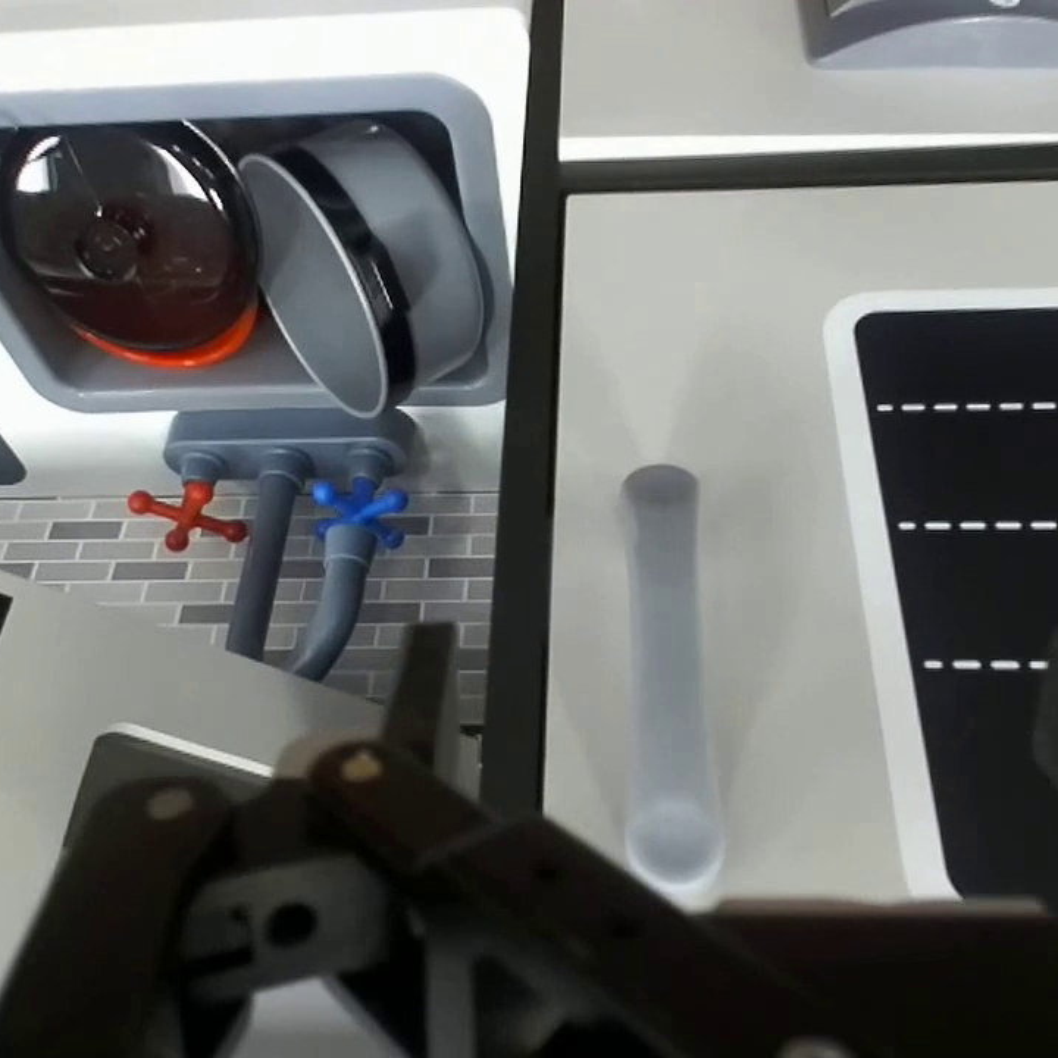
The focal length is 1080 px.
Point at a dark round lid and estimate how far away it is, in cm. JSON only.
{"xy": [132, 237], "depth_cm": 47.9}
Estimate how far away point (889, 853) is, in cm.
22.0
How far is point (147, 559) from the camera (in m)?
0.605
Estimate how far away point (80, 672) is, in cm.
31.0
